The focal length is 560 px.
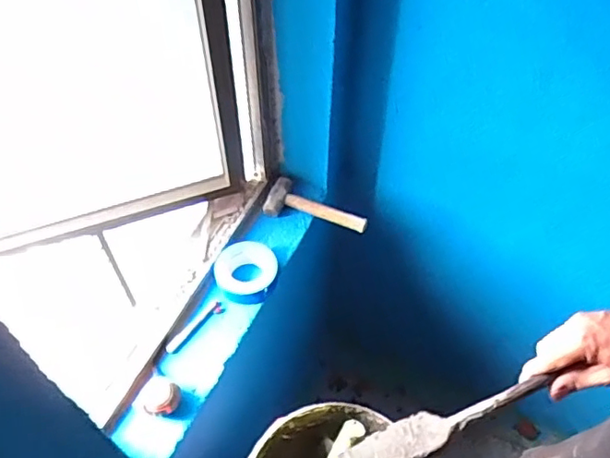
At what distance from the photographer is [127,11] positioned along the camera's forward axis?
105.9 cm

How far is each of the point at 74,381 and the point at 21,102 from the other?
1369 millimetres

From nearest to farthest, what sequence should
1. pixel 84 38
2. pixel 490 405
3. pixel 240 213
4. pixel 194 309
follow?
pixel 490 405 → pixel 84 38 → pixel 194 309 → pixel 240 213

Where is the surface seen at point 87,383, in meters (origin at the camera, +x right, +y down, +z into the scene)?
(-0.814, 0.579, 2.127)

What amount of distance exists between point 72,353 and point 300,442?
4.241 ft

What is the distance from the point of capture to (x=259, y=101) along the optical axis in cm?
128.6

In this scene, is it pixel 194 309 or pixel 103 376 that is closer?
pixel 194 309

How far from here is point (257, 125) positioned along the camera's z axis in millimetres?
1358

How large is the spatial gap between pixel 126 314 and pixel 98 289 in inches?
6.07

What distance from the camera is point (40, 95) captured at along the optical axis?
1050mm

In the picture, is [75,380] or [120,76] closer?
[120,76]

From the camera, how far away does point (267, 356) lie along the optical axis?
4.393ft

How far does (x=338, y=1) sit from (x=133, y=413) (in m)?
0.83

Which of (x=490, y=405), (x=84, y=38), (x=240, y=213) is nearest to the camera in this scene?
(x=490, y=405)

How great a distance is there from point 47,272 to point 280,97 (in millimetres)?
1172

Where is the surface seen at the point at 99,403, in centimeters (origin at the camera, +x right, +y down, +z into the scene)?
(-77.7, 65.8, 214.6)

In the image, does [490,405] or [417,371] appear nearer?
[490,405]

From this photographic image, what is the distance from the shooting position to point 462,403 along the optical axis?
2164mm

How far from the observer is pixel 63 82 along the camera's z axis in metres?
1.07

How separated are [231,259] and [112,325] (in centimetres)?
112.7

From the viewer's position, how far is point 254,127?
136.3 centimetres

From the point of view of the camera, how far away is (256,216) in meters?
1.31

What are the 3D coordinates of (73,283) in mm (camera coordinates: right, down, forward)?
(-826, 193, 2033)
